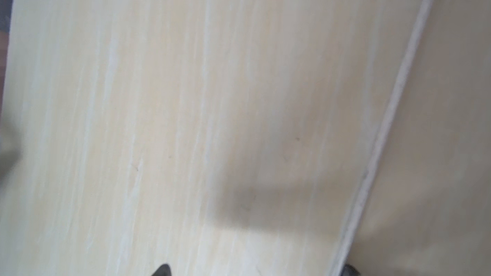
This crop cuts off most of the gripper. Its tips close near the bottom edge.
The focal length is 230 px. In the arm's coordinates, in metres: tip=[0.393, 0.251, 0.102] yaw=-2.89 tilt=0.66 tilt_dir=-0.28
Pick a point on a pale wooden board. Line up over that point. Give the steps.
Pale wooden board: at (195, 99)
Spot straight below the gripper: (272, 255)
Gap right in the image ≈ -0.048 m
Gap up in the image ≈ 0.066 m
Image right, in the arm's axes = (cos(yaw), sin(yaw)) = (cos(-2.89), sin(-2.89)) = (-0.969, -0.249)
Image up, in the arm's axes = (-sin(yaw), cos(yaw)) = (0.249, -0.969)
Move = gap right × image right + gap up × image up = -0.048 × (-0.969, -0.249) + 0.066 × (0.249, -0.969) = (0.063, -0.052) m
Target = tip + move = (0.393, 0.251) + (0.063, -0.052) = (0.456, 0.199) m
Distance to move = √(0.063² + (-0.052)²) = 0.082 m
Lined up before moving (within 0.02 m)? 0.082 ≥ 0.02, so no
